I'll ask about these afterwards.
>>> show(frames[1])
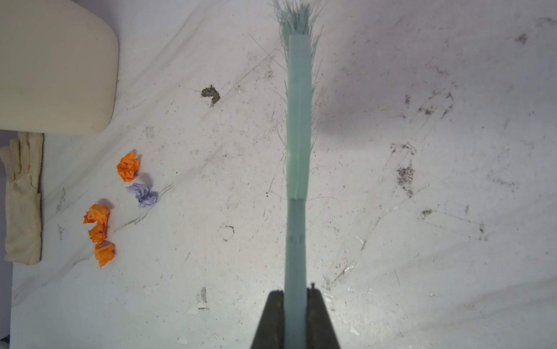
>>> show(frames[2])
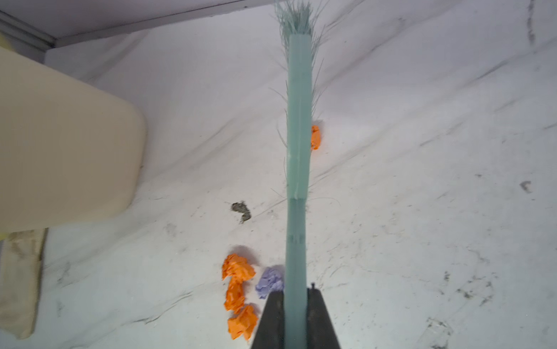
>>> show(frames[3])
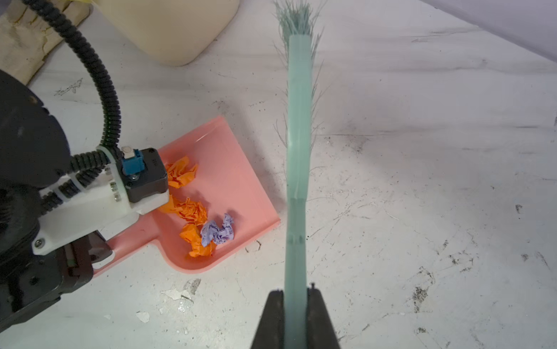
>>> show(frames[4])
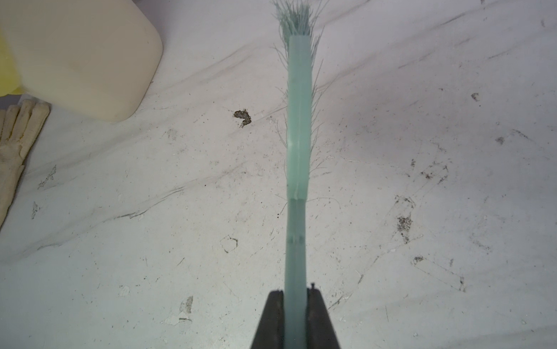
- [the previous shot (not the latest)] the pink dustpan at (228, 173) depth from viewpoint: 12.8 inches.
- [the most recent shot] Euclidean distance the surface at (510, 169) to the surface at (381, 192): 5.4 inches.
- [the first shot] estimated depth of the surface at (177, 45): 13.8 inches.
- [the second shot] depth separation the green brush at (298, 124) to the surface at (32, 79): 6.8 inches.
